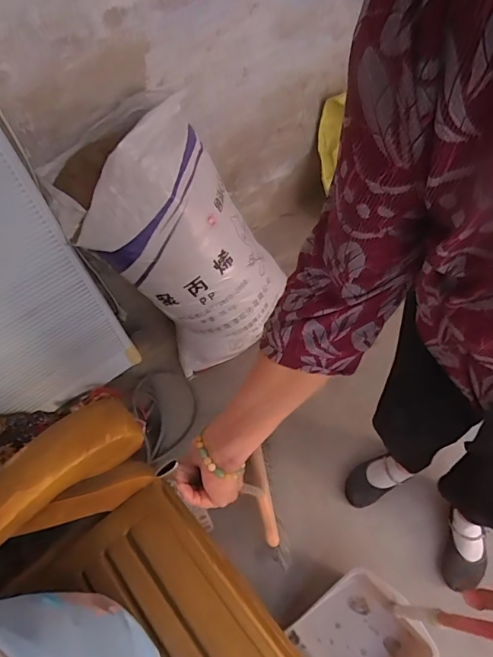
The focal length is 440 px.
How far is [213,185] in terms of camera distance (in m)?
1.029

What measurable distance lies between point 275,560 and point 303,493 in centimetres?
16.2

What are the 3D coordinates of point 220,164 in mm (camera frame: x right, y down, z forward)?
(-80, -500, 1354)

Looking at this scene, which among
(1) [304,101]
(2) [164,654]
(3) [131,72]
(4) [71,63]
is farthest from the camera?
(1) [304,101]

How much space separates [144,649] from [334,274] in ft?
2.383

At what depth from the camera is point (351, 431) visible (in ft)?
3.700

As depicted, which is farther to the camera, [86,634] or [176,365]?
[176,365]

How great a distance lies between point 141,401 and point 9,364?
0.359m

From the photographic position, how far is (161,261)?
99.7cm

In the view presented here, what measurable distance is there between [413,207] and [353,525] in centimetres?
99.9

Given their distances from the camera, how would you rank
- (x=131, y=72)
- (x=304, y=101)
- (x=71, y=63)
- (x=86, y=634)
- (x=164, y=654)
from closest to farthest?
(x=86, y=634) → (x=164, y=654) → (x=71, y=63) → (x=131, y=72) → (x=304, y=101)

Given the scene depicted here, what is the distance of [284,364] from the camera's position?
417mm

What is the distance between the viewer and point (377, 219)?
11.60 inches

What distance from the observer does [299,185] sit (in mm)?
1626

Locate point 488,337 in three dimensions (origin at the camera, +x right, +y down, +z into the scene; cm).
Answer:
(16.9, 0.6, 31.0)

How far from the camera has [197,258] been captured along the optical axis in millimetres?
1034

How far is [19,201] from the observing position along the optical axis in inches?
34.53

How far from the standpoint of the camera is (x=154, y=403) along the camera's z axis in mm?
1284

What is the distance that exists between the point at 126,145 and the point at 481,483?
892 mm

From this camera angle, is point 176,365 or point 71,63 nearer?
point 71,63

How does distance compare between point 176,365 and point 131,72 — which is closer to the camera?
point 131,72

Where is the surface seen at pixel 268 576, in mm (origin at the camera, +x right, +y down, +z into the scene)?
(52, 573, 1024)

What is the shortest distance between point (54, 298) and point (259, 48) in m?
0.834
